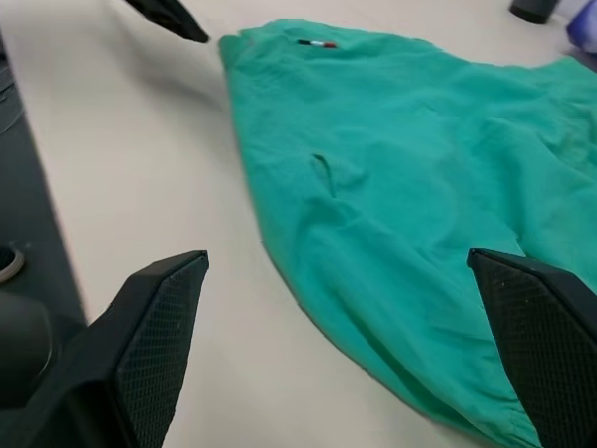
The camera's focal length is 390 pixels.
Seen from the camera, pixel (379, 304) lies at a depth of 17.9 cm.
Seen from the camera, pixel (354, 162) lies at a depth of 25.2 cm.
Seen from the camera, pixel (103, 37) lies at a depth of 33.3 cm.
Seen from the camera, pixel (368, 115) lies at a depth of 29.9 cm.
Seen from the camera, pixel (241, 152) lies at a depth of 24.4 cm.
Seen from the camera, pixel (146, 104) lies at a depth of 28.2 cm.
